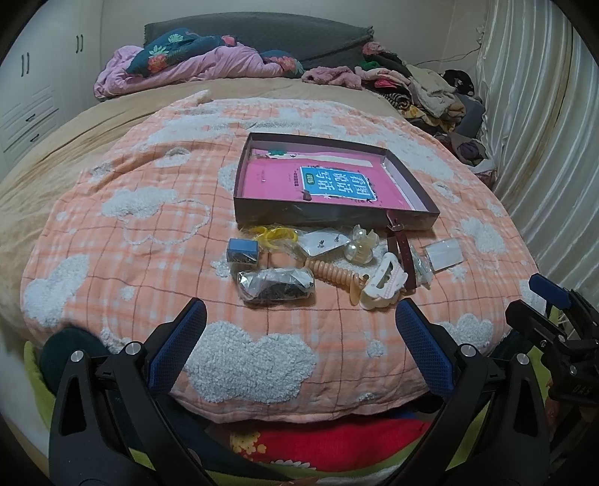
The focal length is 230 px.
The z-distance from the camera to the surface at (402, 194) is 15.7 inches.
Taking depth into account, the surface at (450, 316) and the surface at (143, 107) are 47.0 inches apart.
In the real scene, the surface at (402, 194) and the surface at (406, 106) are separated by 60.1 inches, point to point.
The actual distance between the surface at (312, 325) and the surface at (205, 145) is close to 15.2 inches.
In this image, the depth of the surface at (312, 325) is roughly 8.7 inches.
